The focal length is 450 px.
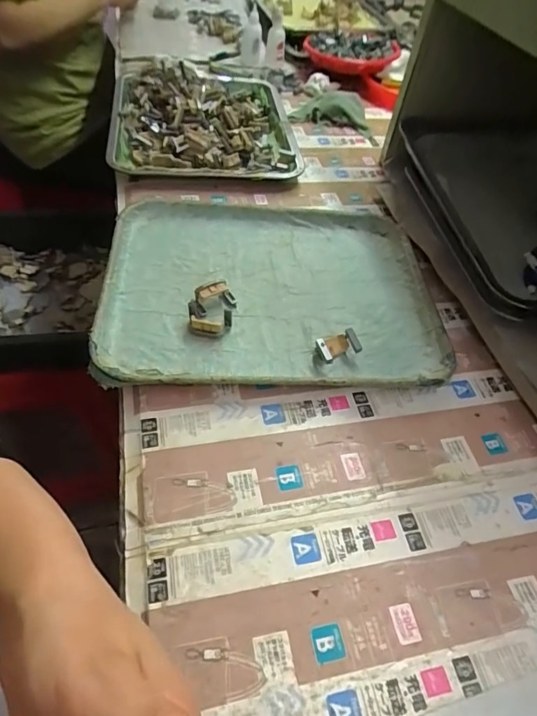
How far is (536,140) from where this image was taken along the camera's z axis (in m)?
0.70

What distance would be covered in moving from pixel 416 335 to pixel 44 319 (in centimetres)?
58.9

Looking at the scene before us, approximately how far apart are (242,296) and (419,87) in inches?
15.13

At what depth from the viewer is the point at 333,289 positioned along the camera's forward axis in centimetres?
49.7

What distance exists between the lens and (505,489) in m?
0.38

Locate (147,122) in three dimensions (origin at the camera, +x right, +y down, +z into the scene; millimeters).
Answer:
(-172, -335, 639)

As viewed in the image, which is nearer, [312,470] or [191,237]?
[312,470]

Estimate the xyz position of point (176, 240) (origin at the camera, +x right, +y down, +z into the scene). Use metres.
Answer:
(-0.104, -0.133, 0.511)

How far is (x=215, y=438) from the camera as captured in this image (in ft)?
1.24

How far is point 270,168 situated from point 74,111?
59.7cm

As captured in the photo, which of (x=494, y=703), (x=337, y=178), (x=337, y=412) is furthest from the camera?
(x=337, y=178)

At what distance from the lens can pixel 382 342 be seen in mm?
460

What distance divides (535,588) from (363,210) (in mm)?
461

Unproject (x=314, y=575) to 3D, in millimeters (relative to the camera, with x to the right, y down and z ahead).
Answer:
(33, 155, 320)

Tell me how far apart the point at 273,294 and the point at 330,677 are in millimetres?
338

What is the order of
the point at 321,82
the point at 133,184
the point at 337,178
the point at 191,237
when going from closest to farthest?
the point at 191,237 → the point at 133,184 → the point at 337,178 → the point at 321,82

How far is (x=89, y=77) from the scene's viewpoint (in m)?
0.92

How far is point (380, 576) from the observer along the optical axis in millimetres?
325

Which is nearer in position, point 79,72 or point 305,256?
point 305,256

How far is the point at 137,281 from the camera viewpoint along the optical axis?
1.548ft

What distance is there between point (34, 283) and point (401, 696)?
2.560 feet

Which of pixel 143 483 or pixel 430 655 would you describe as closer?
pixel 430 655

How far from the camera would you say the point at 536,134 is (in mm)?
696
